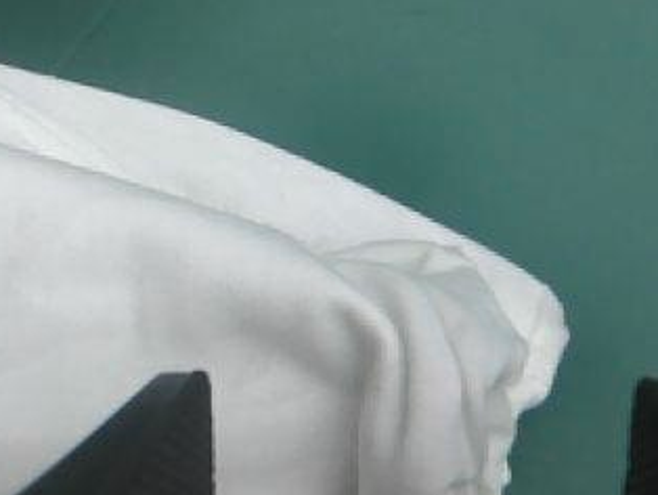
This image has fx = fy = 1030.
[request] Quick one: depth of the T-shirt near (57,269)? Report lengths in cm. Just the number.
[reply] 17
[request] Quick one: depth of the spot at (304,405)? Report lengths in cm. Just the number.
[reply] 16
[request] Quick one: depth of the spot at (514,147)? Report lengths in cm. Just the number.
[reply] 19
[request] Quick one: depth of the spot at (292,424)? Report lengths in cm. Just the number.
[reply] 16
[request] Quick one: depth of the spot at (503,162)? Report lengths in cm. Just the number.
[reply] 19
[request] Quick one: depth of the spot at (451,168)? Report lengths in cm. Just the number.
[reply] 19
